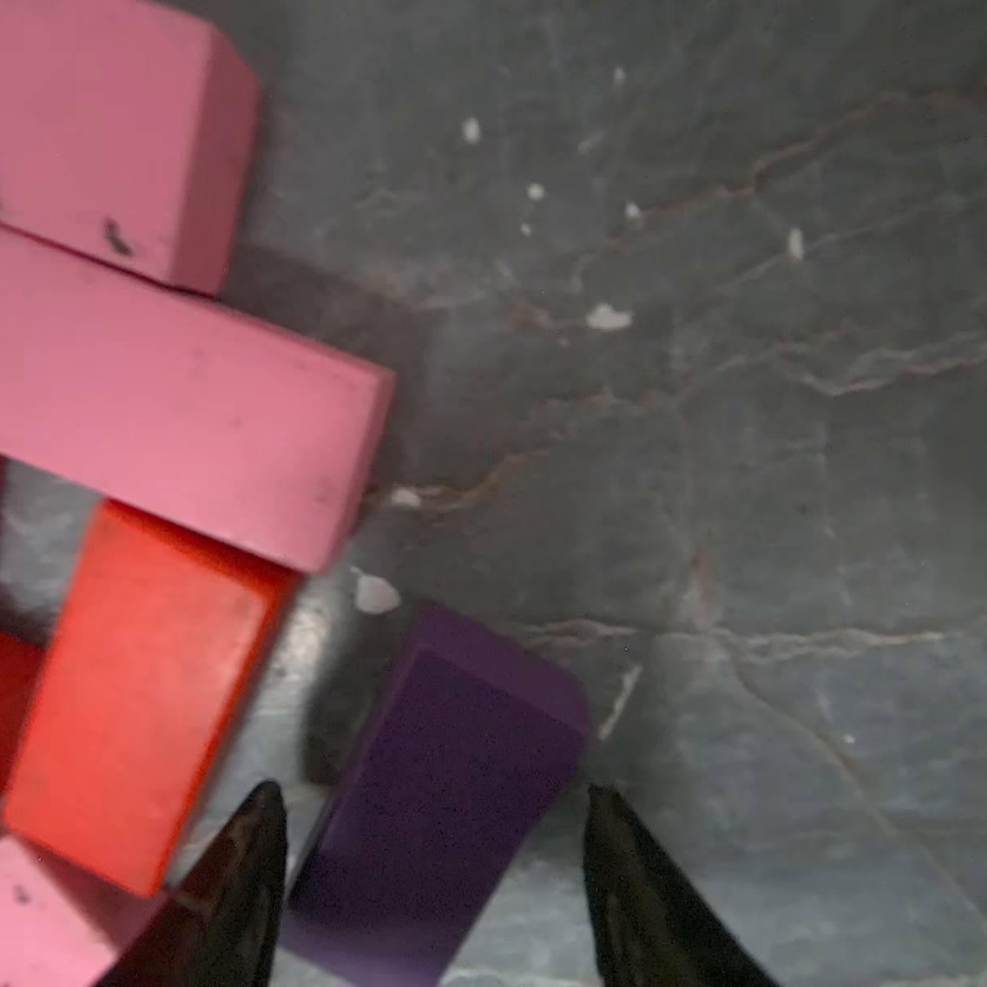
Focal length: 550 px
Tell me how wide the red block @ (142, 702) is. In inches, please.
1.2 inches
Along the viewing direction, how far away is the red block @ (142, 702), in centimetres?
8.6 centimetres
